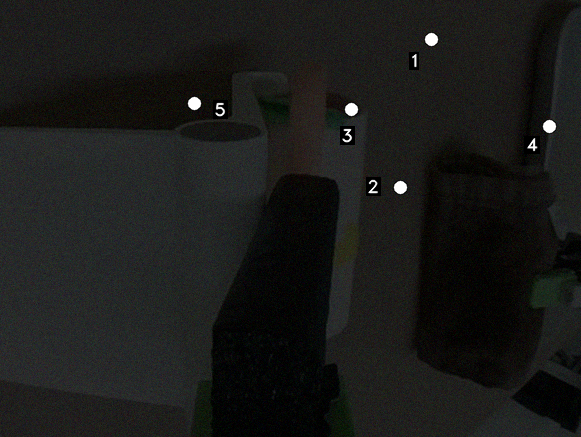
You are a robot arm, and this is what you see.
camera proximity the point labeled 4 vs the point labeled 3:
point labeled 3
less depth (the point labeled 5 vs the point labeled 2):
point labeled 5
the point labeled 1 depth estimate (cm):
34.6
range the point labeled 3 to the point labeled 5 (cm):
6.8
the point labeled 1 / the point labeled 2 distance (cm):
9.4
